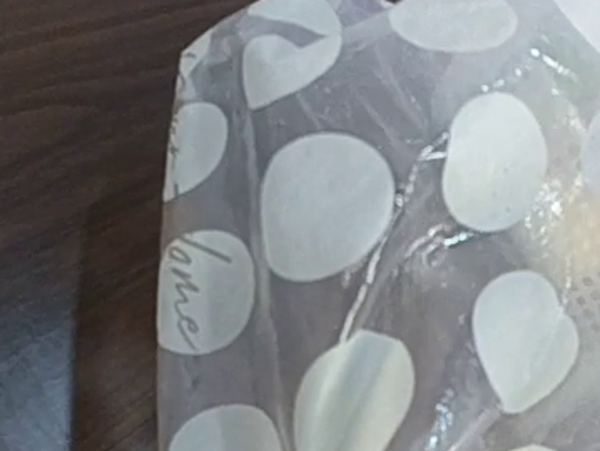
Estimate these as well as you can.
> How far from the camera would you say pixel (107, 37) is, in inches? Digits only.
10.9
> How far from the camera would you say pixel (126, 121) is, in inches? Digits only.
10.1
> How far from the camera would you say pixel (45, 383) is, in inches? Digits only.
7.2
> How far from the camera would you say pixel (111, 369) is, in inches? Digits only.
7.8
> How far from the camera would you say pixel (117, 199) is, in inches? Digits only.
9.3
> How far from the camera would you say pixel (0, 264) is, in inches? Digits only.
7.7
